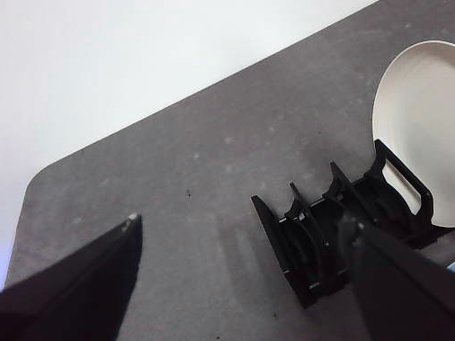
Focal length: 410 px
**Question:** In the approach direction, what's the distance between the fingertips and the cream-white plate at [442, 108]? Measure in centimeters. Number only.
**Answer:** 32.2

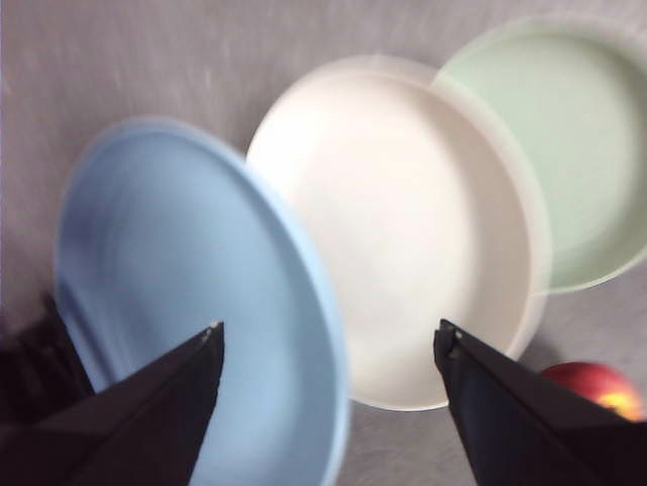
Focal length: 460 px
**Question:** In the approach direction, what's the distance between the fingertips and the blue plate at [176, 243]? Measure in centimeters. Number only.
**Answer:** 9.8

